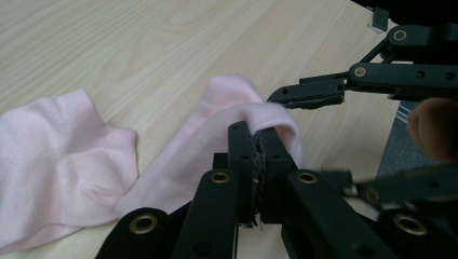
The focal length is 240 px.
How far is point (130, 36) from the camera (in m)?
0.244
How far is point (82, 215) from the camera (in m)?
0.153
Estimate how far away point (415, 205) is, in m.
0.085
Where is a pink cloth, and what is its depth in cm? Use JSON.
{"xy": [69, 172], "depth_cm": 15.8}
